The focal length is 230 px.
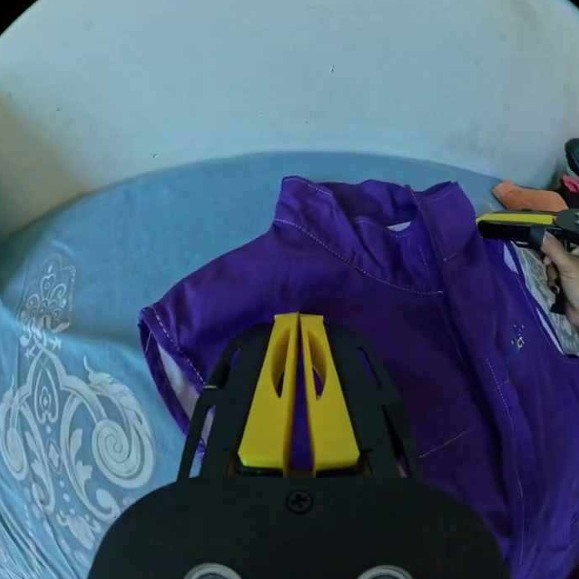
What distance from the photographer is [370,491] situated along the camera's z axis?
40mm

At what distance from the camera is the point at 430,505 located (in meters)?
0.034

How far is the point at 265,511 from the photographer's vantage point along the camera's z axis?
0.038 meters

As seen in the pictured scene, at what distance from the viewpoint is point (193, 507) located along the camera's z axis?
3.7cm

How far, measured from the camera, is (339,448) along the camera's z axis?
0.058 m

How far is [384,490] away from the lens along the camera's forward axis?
40 mm
